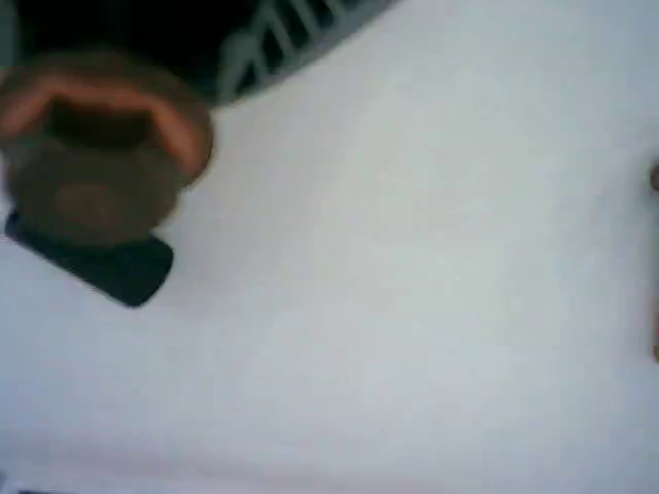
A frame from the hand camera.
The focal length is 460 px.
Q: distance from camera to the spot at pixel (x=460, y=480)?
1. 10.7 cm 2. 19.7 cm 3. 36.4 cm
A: 2
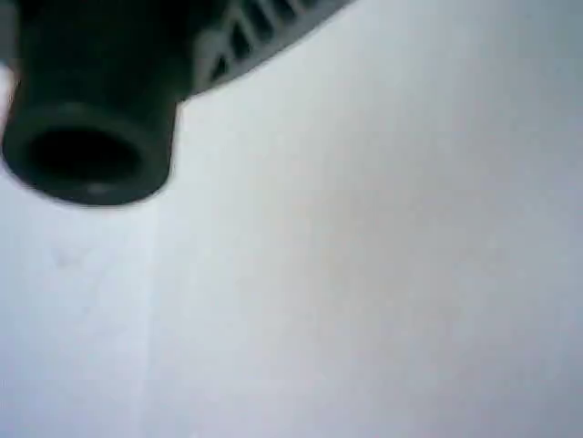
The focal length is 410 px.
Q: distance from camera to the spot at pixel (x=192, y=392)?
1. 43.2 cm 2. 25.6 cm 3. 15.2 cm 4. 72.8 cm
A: 2
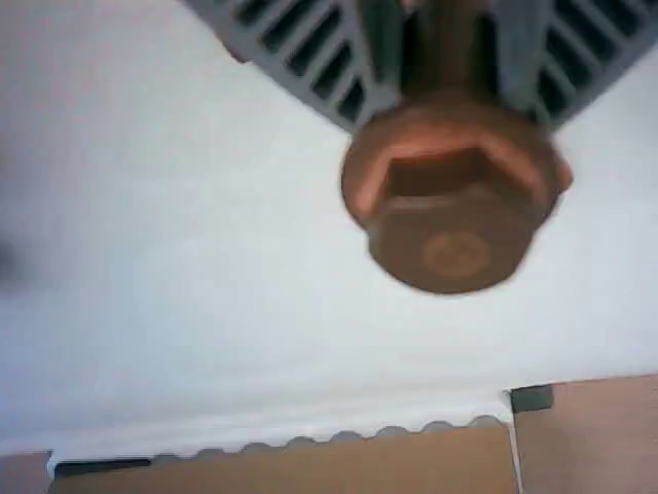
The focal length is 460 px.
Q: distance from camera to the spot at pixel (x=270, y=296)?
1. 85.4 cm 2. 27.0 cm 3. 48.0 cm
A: 2
